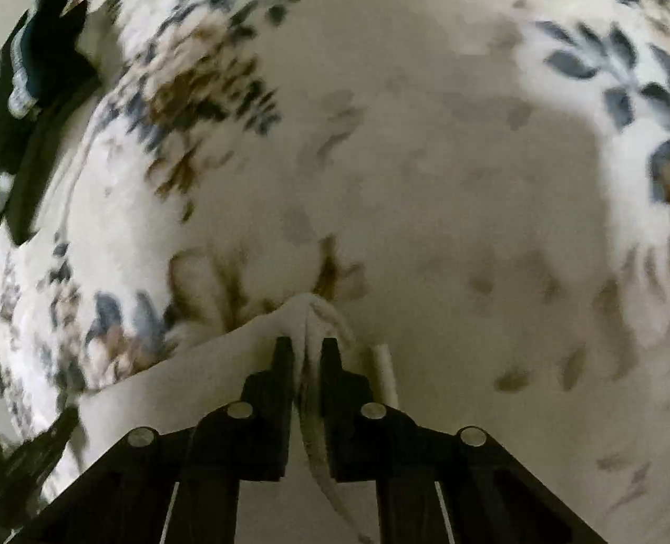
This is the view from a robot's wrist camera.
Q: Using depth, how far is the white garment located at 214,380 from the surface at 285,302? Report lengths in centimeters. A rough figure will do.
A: around 6 centimeters
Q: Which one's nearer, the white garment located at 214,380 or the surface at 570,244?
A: the surface at 570,244
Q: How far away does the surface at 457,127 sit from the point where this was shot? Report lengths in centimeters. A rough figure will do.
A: around 11 centimeters
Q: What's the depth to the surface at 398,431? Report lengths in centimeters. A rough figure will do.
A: around 7 centimeters
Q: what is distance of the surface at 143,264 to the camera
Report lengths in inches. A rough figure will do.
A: around 7 inches
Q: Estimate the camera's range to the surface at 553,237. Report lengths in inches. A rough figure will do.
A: around 4 inches
